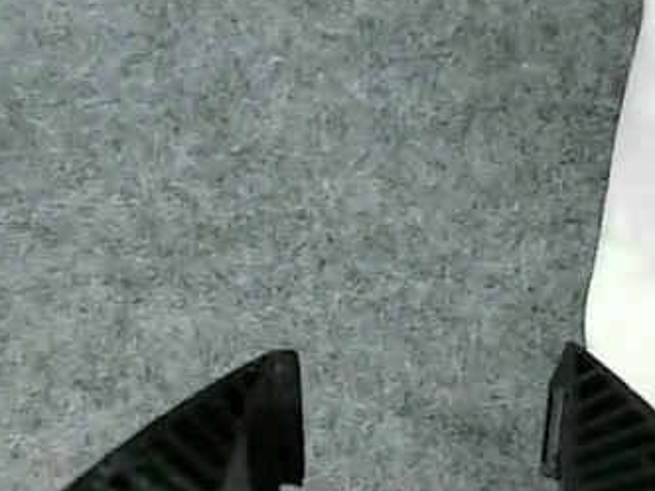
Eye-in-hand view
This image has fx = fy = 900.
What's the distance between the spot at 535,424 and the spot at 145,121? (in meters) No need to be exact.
0.11
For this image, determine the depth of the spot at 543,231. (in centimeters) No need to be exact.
20
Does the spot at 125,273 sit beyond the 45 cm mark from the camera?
no
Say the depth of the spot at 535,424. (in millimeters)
205
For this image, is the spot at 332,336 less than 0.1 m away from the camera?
no
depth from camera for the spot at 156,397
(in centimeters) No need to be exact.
21
